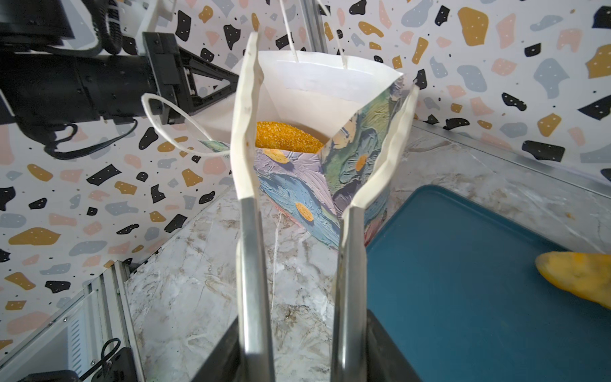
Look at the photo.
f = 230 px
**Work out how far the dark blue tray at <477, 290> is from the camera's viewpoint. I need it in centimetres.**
32 centimetres.

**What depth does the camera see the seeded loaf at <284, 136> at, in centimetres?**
Close to 32 centimetres.

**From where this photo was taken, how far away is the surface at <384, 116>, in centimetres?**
Roughly 23 centimetres from the viewpoint.

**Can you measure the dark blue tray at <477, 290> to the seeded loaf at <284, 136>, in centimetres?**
Close to 34 centimetres.

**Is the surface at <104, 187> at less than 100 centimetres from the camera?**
Yes

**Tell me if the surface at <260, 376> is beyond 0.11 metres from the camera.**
No

